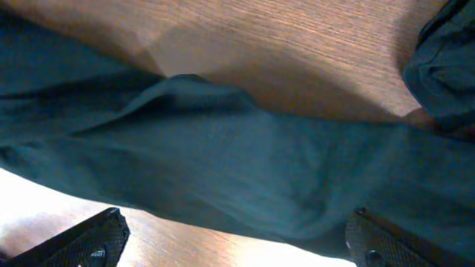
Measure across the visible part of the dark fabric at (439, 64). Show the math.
Actual size ≈ 9.8 cm
Edges: (439, 14), (439, 122)
Size in pixels = 122 - 14 = 108 px
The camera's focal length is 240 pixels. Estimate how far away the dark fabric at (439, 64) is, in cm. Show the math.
Depth = focal length · actual size / size in pixels = 240 · 9.8 / 108 = 21.8 cm
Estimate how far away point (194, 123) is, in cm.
28.5
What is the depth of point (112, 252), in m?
0.09
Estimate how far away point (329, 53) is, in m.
0.25
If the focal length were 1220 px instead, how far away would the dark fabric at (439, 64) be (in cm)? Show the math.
Depth = focal length · actual size / size in pixels = 1220 · 9.8 / 108 = 110.7 cm
